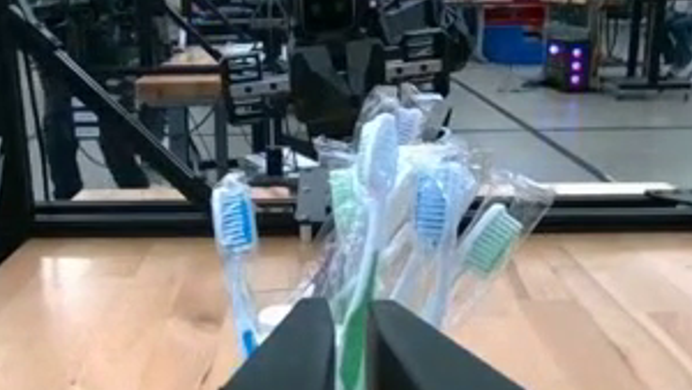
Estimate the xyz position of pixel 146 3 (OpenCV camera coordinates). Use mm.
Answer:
(-629, -601, 2313)

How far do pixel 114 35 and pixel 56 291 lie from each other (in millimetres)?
1707

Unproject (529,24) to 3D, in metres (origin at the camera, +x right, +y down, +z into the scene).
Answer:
(1.434, -1.350, 6.069)

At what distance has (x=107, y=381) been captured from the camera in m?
0.485

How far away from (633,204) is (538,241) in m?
0.144

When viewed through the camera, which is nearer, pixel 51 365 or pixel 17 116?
pixel 51 365

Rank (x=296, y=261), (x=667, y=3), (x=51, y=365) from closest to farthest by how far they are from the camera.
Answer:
(x=51, y=365)
(x=296, y=261)
(x=667, y=3)

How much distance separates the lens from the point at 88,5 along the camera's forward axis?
2119mm

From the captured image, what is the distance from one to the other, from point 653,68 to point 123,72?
195.32 inches

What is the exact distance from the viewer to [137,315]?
58.3cm

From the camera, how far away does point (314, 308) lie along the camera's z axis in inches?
3.94

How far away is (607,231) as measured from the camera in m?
0.780

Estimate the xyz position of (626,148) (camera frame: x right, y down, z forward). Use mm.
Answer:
(1621, -268, 4507)

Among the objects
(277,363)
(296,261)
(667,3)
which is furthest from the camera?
(667,3)

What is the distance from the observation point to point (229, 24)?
9.302ft

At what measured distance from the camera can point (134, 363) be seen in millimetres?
509

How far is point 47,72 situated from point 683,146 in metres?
4.405

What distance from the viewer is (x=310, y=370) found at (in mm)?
79

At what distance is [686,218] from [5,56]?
70.0 centimetres

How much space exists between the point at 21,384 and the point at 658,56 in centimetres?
620.0

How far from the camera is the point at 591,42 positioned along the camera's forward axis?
5.963 meters

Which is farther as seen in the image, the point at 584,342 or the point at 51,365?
the point at 584,342

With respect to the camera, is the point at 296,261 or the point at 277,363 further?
the point at 296,261
